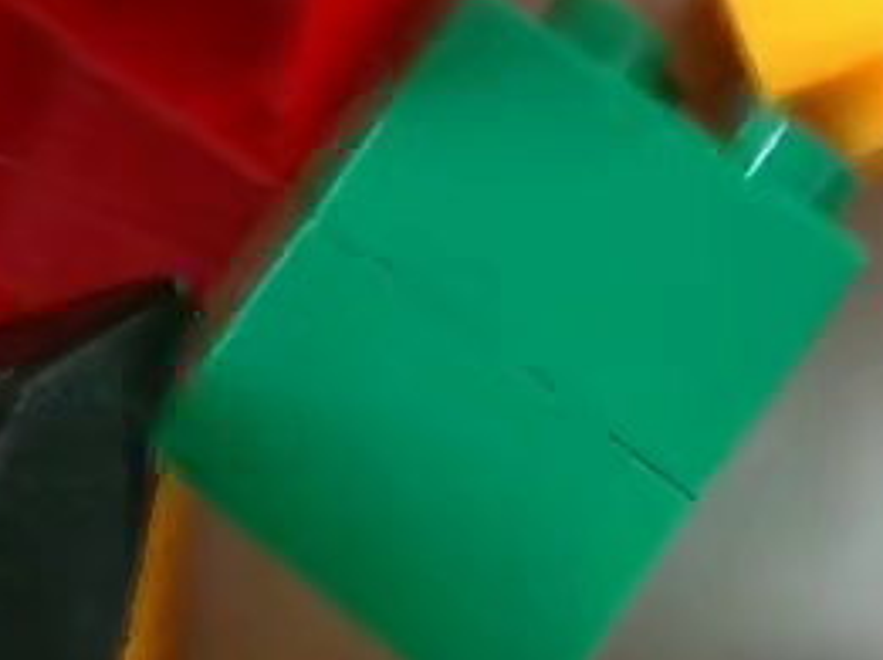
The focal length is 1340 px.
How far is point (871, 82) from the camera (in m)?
0.085
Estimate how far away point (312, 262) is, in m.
0.087
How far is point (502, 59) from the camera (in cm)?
8.7
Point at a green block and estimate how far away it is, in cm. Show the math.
Location: (536, 306)
Endpoints: (333, 596), (676, 109)
Apparent size = sqrt((676 - 333)^2 + (596 - 109)^2) = 596 px
Actual size: about 3.9 cm
Distance from the camera = focal length * actual size / apparent size = 1340 * 3.9 / 596 = 8.8 cm
